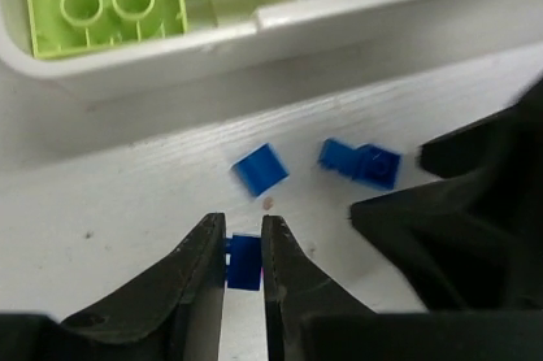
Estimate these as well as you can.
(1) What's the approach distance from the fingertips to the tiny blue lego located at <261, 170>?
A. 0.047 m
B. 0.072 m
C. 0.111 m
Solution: A
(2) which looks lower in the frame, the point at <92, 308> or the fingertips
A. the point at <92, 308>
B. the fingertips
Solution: A
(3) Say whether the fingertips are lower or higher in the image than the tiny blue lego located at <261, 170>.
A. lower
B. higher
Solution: A
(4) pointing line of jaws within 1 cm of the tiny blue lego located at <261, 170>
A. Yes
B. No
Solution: B
